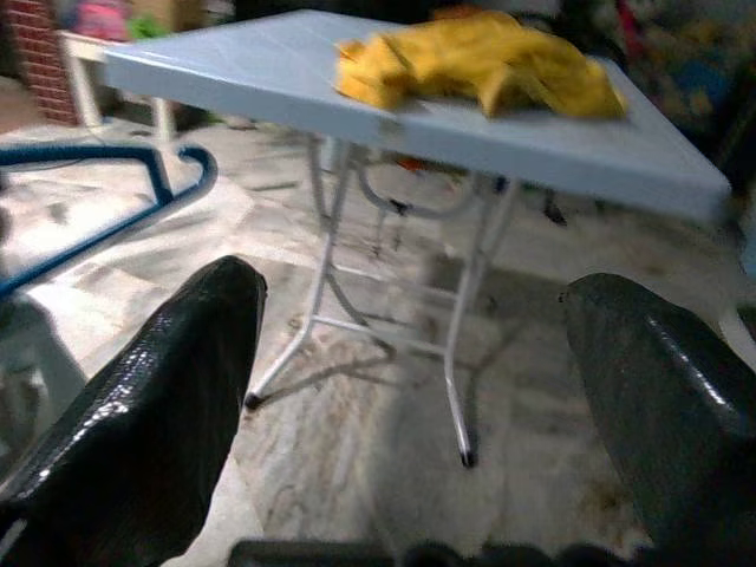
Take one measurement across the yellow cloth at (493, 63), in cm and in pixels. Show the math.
Physical size ≈ 35.3 cm
Edges: (339, 62), (599, 65)
Size in pixels = √((599 - 339)² + (65 - 62)²) = 260 px
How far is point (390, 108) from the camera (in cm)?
55.2
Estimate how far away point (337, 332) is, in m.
1.310
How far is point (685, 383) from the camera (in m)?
0.066
